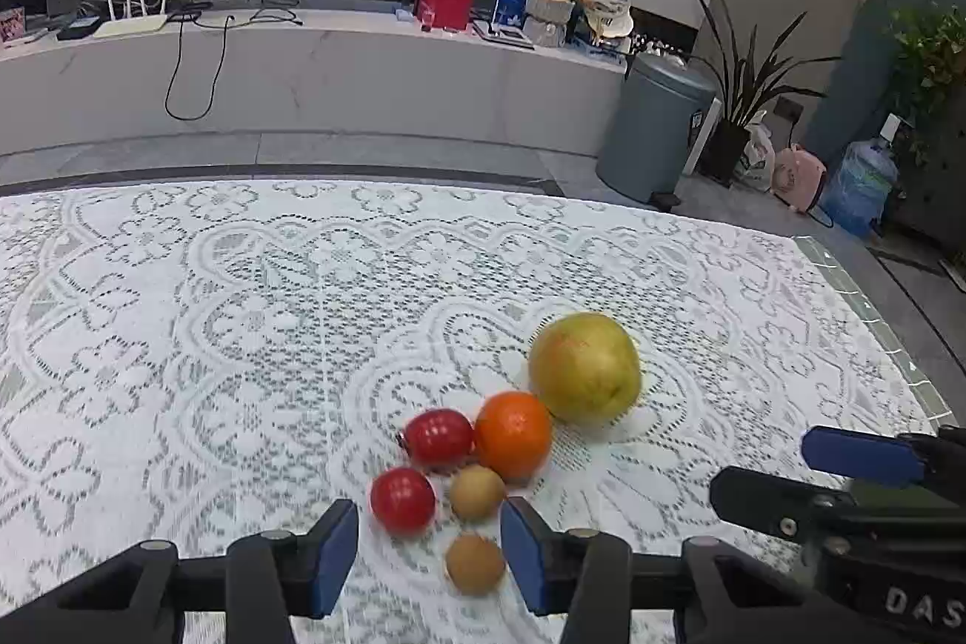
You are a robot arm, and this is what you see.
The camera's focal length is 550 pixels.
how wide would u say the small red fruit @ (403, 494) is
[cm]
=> 3 cm.
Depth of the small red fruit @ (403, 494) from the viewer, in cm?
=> 25 cm.
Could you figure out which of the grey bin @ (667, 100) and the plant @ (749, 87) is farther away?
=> The plant.
